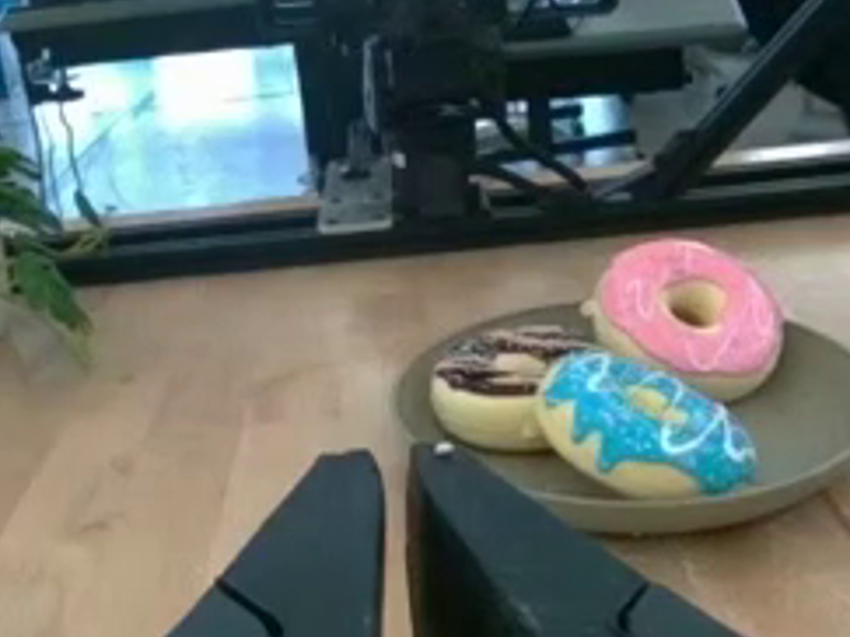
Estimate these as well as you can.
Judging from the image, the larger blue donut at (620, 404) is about 8 centimeters long.
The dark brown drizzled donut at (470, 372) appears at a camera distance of 49 centimeters.
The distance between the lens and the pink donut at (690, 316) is 49 centimeters.
